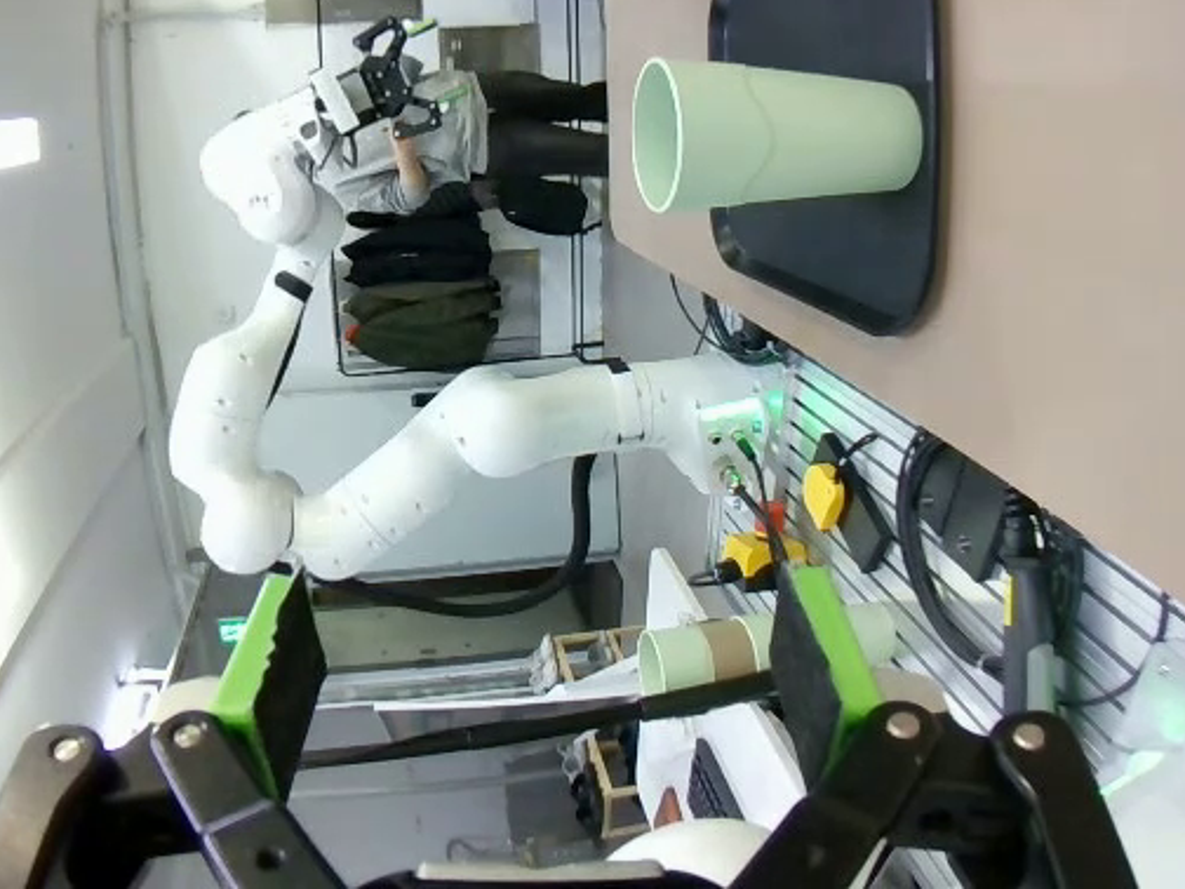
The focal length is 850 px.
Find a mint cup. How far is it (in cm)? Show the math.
Location: (779, 139)
Edge pixels: (777, 71), (777, 201)
Apparent span = 201 - 71 = 130 px
Actual span ≈ 7.3 cm
Distance from the camera = focal length × actual span / apparent span = 850 × 7.3 / 130 = 47.7 cm
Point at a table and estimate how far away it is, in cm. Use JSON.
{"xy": [1132, 114], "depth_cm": 29.5}
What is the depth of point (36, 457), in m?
3.158
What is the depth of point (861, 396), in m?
0.816
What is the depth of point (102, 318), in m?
4.072
